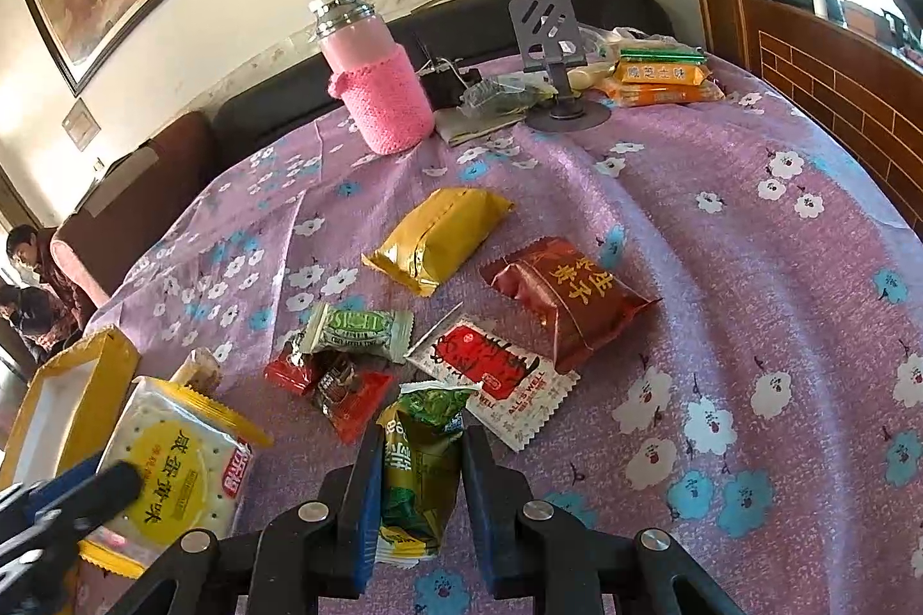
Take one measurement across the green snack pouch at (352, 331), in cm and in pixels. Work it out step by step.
Real span ≈ 5.5 cm
Opposite edges: (306, 327), (410, 338)
Span in the image = √((410 - 306)² + (338 - 327)²) = 105 px
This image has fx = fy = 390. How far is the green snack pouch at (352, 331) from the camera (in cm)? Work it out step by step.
Depth = focal length · real span / span in the image = 390 · 5.5 / 105 = 20.4 cm
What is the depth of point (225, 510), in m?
0.144
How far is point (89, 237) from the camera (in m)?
0.989
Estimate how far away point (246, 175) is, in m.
0.571
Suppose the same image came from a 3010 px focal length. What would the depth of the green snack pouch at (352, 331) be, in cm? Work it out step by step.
Depth = focal length · real span / span in the image = 3010 · 5.5 / 105 = 157.7 cm
